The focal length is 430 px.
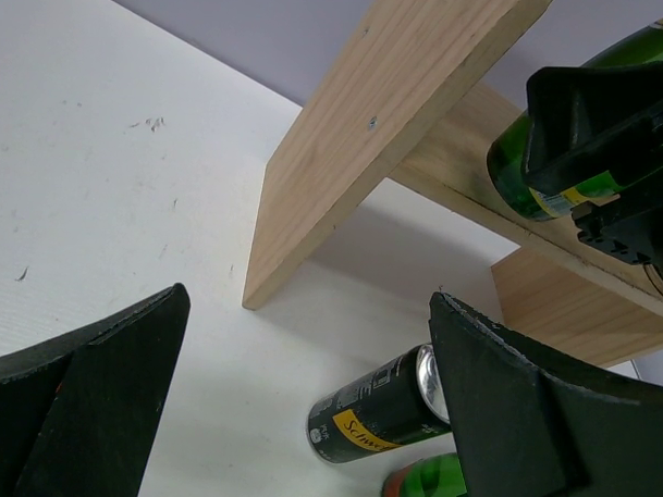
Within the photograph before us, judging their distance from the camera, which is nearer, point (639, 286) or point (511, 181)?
point (511, 181)

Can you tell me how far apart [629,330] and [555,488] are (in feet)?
1.57

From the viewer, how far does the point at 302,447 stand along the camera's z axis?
352mm

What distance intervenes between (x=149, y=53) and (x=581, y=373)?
0.55m

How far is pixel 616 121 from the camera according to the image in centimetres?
17.7

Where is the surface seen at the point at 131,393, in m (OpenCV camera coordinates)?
(-0.051, 0.037, 0.107)

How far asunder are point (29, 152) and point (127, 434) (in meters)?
0.34

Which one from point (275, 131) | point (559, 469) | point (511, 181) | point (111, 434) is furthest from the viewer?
point (275, 131)

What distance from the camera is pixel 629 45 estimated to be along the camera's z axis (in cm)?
20.3

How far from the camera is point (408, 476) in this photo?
34.8 cm

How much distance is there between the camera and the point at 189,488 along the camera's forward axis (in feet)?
0.96

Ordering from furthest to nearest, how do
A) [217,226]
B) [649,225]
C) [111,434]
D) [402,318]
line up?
[402,318], [217,226], [649,225], [111,434]

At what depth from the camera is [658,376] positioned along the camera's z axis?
0.78 m

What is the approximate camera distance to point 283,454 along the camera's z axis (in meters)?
0.34

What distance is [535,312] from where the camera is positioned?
0.56 m

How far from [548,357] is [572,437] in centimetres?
2.7

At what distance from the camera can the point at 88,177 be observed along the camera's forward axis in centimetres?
36.9

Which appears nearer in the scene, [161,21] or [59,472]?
[59,472]

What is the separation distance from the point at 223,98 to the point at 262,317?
288 mm

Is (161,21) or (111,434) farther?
(161,21)

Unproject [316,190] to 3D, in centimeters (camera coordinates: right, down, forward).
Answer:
(-1.1, -4.2, 30.9)

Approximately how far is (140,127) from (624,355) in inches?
21.99

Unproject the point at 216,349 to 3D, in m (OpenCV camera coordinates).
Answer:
(-0.097, 0.085, 0.354)
